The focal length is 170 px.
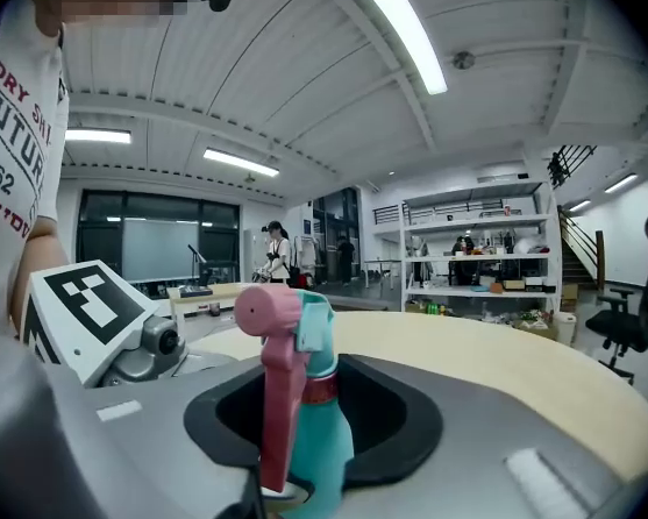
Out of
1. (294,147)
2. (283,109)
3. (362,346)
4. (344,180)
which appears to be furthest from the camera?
(344,180)

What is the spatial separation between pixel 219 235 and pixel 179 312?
319.1 centimetres

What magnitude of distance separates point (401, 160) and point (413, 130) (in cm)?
58.7

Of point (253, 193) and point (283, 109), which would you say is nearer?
point (283, 109)

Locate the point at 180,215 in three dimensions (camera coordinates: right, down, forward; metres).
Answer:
(-3.063, -0.975, 3.078)

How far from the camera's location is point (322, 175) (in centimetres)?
315.6

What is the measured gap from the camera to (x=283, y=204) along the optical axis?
178.96 inches

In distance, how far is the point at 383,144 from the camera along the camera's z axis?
8.230 ft

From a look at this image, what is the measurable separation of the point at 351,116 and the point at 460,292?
253.6 centimetres

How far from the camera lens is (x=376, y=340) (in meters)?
0.473

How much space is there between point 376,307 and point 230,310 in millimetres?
2921

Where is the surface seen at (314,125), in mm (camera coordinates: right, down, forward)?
(-106, -1826, 2067)

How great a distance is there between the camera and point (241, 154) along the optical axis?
98.25 inches

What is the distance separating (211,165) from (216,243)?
1.750m

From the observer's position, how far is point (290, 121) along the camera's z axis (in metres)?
1.961

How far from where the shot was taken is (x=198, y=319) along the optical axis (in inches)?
104.98

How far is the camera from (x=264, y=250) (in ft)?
12.360

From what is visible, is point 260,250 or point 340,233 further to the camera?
point 340,233

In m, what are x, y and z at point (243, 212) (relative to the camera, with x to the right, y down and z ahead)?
(-1.883, -1.128, 3.848)

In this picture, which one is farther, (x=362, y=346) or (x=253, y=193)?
(x=253, y=193)

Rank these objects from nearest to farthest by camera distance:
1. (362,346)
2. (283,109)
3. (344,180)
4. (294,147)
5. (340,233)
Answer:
(362,346), (283,109), (294,147), (344,180), (340,233)

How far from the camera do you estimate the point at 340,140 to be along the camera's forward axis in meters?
2.414

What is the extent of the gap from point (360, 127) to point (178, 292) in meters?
2.865
